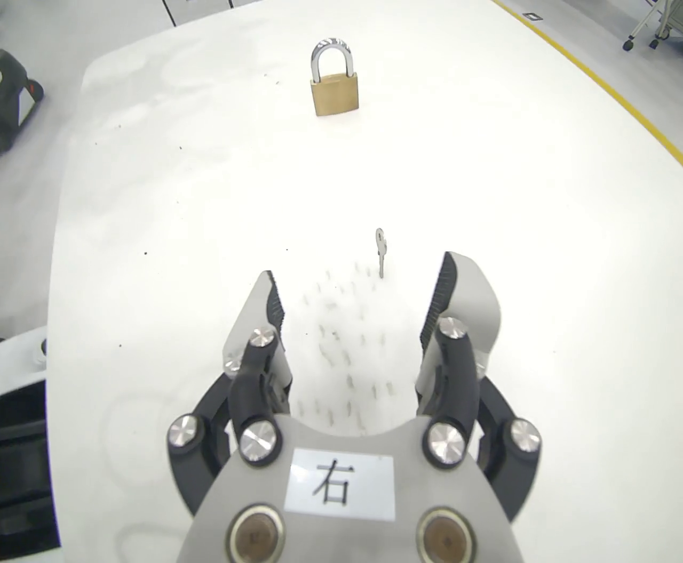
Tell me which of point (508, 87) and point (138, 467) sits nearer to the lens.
Point (138, 467)
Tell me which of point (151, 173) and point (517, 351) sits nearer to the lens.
Point (517, 351)
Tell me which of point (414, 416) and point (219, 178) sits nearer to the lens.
Point (414, 416)
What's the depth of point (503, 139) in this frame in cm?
22.9 cm
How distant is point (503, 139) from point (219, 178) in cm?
26.5 cm
